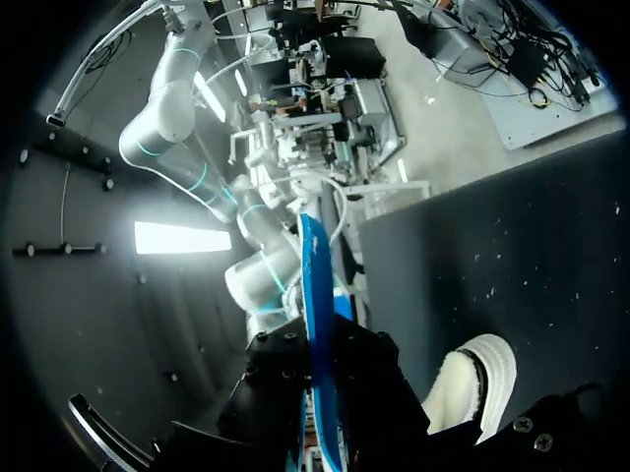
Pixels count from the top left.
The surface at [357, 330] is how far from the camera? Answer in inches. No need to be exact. Approx. 4 inches
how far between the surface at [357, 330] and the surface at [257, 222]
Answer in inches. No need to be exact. Approx. 16 inches
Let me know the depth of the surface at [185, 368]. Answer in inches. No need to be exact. Approx. 89 inches
